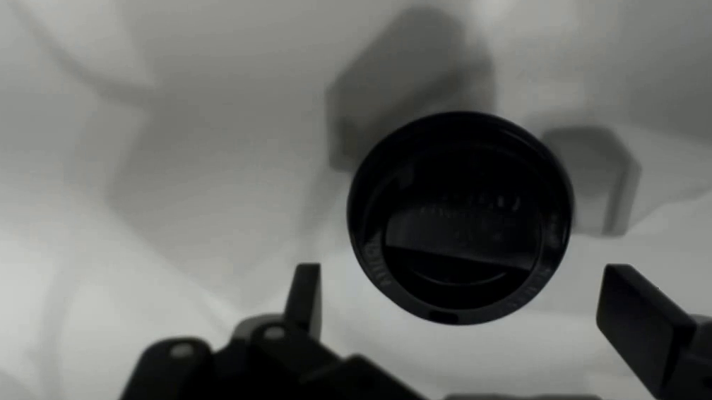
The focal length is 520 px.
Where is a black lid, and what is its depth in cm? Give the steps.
Location: (462, 201)
Edge pixels: (376, 145), (543, 286)
Size in the image = sqrt((543 - 376)^2 + (286 - 145)^2) = 219 px
True size: about 7.5 cm
Depth = focal length * true size / size in the image = 520 * 7.5 / 219 = 17.8 cm
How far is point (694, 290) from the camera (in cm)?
19.6
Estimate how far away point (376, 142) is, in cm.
18.0
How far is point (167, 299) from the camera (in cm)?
21.4
